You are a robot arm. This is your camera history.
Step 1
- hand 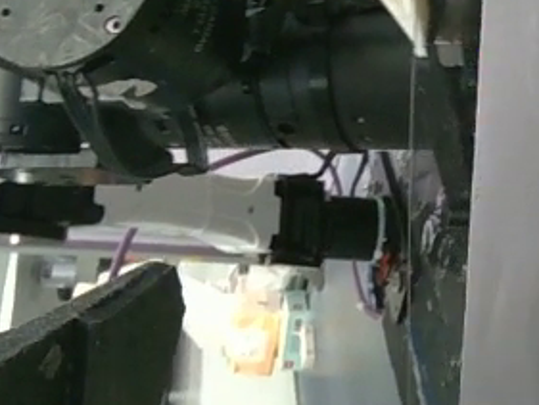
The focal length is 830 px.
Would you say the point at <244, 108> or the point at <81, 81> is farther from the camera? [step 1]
The point at <244, 108> is more distant.
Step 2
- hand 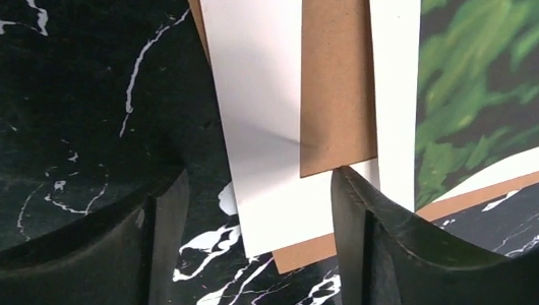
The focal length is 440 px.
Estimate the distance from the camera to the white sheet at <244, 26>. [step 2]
The camera is 111 millimetres from the white sheet at <244, 26>.
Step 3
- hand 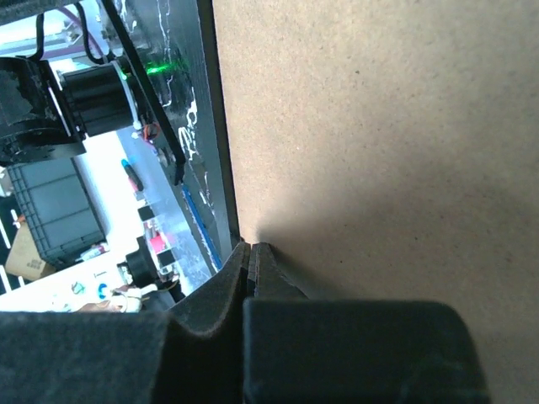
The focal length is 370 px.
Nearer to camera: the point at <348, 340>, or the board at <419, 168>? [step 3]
The nearer one is the point at <348, 340>.
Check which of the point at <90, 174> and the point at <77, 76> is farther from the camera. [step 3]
The more distant is the point at <90, 174>.
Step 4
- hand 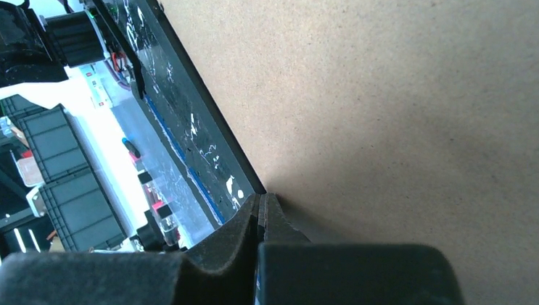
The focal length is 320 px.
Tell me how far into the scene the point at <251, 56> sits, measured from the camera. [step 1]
The camera is 266 millimetres from the point at <251, 56>.
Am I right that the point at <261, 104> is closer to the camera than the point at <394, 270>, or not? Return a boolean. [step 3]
False
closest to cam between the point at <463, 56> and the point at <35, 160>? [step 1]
That would be the point at <463, 56>.
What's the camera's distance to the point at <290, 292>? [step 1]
That's 1456 millimetres.
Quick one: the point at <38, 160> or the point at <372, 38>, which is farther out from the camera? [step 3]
The point at <38, 160> is more distant.
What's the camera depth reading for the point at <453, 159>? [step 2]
Its depth is about 190 millimetres.
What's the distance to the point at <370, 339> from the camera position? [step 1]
About 864 millimetres.
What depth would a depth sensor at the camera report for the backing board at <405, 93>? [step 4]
69 millimetres from the camera.
